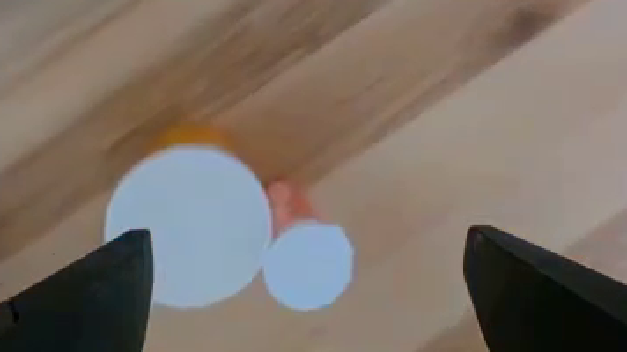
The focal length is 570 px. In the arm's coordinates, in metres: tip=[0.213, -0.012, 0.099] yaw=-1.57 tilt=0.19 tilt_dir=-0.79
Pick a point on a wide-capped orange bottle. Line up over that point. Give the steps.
Wide-capped orange bottle: at (196, 224)
Where the gripper would land: (271, 189)
Error right in the image ≈ -0.021 m
Error up in the image ≈ -0.008 m
Image right, in the arm's axes = (cos(yaw), sin(yaw)) = (cos(-1.57), sin(-1.57)) = (0.001, -1.000)
Image up, in the arm's axes = (-sin(yaw), cos(yaw)) = (1.000, 0.001)
Move = error right · image right + error up · image up = -0.021 · (0.001, -1.000) + (-0.008) · (1.000, 0.001) = (-0.008, 0.021) m
Goal = tip + move = (0.213, -0.012) + (-0.008, 0.021) = (0.205, 0.009) m
Distance to move = √((-0.008)² + 0.021²) = 0.022 m
Lined up before moving (within 0.02 m)? 0.022 ≥ 0.02, so no
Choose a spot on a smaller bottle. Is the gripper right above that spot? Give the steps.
Smaller bottle: at (305, 264)
Where the gripper would land: (271, 189)
Error right in the image ≈ 0.011 m
Error up in the image ≈ -0.024 m
Image right, in the arm's axes = (cos(yaw), sin(yaw)) = (cos(-1.57), sin(-1.57)) = (0.001, -1.000)
Image up, in the arm's axes = (-sin(yaw), cos(yaw)) = (1.000, 0.001)
Move = error right · image right + error up · image up = 0.011 · (0.001, -1.000) + (-0.024) · (1.000, 0.001) = (-0.024, -0.011) m
Goal = tip + move = (0.213, -0.012) + (-0.024, -0.011) = (0.189, -0.023) m
Distance to move = √((-0.024)² + (-0.011)²) = 0.026 m
Lined up (within 0.02 m)? 0.026 ≥ 0.02, so no
